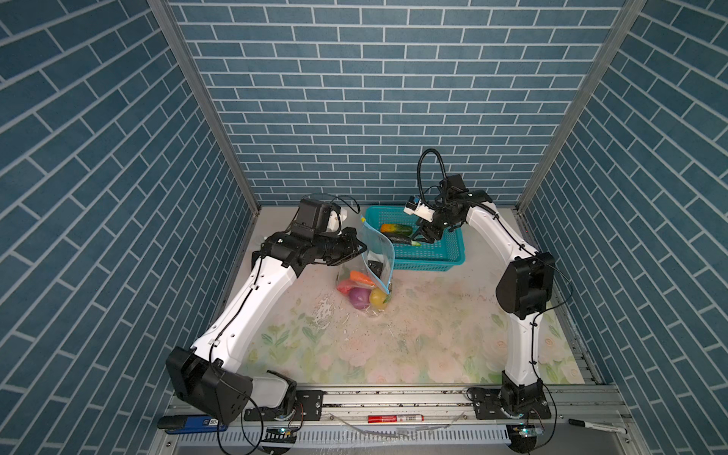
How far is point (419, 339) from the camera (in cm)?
87.3
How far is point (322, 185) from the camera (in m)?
1.19
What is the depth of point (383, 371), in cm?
81.6
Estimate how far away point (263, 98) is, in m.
0.90
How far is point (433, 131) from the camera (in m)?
0.99
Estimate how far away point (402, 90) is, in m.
0.88
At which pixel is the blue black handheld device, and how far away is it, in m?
(171, 424), 0.672 m
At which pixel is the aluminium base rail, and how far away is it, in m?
(593, 420), 0.729 m
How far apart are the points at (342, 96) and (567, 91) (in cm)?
72.1
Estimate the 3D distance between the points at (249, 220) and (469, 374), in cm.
105.0
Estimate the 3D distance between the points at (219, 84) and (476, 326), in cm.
111.5
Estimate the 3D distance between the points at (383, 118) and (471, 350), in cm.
80.1
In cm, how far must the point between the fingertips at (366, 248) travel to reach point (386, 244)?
7.0
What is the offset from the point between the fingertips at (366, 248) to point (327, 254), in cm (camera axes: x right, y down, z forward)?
-8.2, 0.7, -12.4
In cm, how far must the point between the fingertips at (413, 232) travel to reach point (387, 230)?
19.8
